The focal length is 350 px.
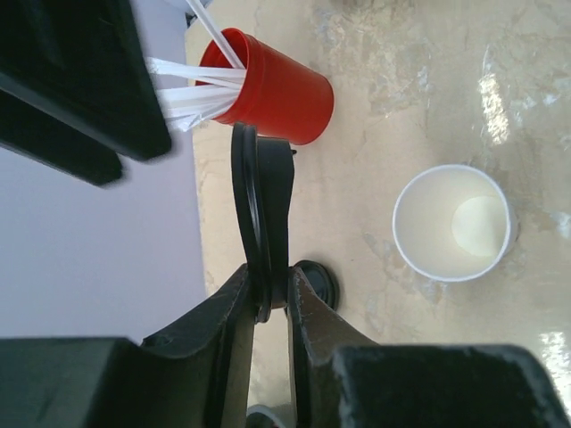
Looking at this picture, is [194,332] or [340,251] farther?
[340,251]

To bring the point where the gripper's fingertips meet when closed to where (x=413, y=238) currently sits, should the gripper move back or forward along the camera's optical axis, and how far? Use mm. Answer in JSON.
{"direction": "forward", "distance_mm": 150}

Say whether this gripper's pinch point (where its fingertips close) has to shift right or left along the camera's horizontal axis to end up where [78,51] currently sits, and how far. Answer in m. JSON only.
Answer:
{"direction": "left", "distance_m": 0.049}

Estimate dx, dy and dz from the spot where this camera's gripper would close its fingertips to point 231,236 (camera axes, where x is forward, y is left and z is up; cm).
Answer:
(47.2, 9.8, -1.1)

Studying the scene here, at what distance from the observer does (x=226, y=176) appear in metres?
0.639

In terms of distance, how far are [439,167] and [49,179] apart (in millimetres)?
549

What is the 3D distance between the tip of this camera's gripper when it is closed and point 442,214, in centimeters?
26.2

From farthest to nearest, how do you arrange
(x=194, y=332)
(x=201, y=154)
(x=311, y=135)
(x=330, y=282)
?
(x=201, y=154)
(x=311, y=135)
(x=330, y=282)
(x=194, y=332)

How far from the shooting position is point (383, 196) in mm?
421

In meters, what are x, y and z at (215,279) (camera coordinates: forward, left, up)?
(0.649, 0.141, -0.117)

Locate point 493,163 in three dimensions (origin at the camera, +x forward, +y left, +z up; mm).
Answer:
(340, -200, 52)

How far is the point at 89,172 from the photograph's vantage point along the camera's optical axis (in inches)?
5.55

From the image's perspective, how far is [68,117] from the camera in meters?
0.093

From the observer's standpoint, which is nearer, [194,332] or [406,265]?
[194,332]

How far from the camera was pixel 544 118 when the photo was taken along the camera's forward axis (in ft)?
1.029

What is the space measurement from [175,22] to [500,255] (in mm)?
806

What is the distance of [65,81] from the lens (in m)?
0.090

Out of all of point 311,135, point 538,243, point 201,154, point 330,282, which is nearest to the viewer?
point 538,243

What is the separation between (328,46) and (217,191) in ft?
1.050

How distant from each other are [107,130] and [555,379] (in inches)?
15.14

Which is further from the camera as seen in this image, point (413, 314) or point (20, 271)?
point (20, 271)

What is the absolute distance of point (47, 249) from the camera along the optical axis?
1.654ft

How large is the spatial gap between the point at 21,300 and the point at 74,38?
515mm

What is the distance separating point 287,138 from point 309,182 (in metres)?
0.069

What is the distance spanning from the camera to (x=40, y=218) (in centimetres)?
50.6

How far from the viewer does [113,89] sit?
3.87 inches

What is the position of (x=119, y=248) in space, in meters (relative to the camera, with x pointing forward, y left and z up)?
(0.577, 0.286, -0.053)
